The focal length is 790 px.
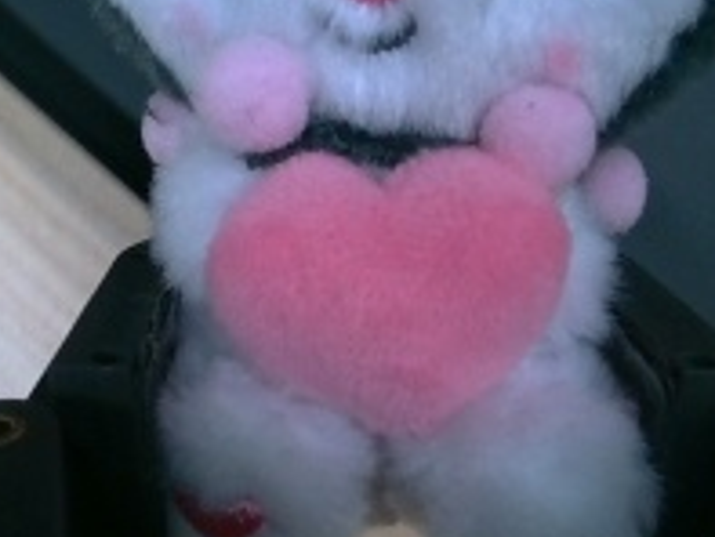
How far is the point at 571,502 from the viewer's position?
0.074 meters

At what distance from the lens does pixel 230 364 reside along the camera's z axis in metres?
0.082

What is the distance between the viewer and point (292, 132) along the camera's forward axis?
76 millimetres

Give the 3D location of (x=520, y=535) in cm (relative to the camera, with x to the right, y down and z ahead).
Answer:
(1.5, 2.5, 7.4)

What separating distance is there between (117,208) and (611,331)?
12.0cm

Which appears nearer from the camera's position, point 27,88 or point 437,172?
point 437,172

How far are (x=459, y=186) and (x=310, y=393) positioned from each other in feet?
0.081

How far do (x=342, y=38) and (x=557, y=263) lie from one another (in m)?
0.029

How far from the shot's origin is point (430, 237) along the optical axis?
0.073 meters

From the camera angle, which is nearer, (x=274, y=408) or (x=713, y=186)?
(x=274, y=408)

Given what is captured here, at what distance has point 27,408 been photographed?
0.241 ft

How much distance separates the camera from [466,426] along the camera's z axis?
3.06 inches

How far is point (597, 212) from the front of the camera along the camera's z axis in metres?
0.086

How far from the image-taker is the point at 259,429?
7.8 cm

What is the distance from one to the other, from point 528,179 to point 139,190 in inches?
4.16

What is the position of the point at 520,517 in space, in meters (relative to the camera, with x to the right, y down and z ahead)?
(0.015, 0.023, 0.074)

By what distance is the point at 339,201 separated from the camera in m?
0.074

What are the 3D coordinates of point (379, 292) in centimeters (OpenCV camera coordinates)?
(0.2, 0.2, 7.3)

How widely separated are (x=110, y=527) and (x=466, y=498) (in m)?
0.036

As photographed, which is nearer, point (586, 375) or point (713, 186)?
point (586, 375)

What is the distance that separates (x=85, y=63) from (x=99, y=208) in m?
0.033
